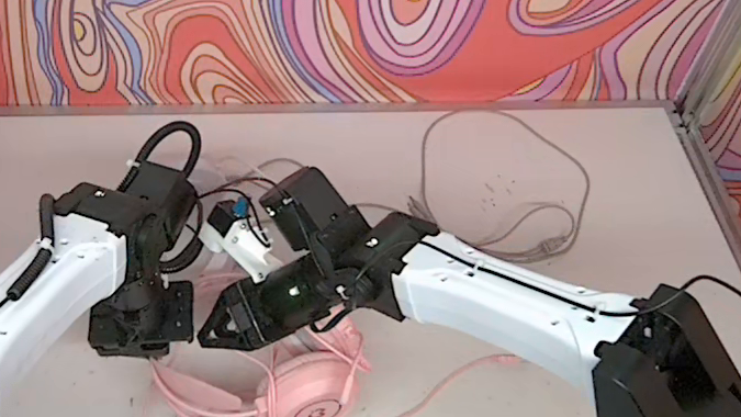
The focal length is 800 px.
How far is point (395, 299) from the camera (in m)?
0.650
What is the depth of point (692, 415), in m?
0.526
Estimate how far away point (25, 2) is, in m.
1.135
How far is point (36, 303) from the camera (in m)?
0.539
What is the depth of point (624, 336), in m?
0.522
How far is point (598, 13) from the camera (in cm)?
117.7
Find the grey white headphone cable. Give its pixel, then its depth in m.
(586, 195), 1.141 m
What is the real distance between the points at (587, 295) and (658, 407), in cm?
8.8
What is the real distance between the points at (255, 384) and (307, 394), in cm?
6.1
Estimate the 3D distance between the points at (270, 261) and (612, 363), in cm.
37.1
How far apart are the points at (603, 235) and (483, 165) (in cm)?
19.1
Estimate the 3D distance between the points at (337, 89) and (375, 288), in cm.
65.2
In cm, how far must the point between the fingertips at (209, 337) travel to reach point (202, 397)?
6.7
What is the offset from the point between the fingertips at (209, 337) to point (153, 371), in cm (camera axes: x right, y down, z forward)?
-5.6, 3.1, -2.0
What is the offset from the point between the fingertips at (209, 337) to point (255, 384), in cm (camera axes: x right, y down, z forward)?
4.9, 4.1, -3.6
